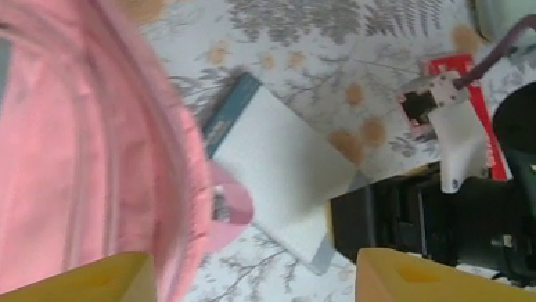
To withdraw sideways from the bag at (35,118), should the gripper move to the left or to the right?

right

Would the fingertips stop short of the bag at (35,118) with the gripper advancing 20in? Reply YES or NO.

NO

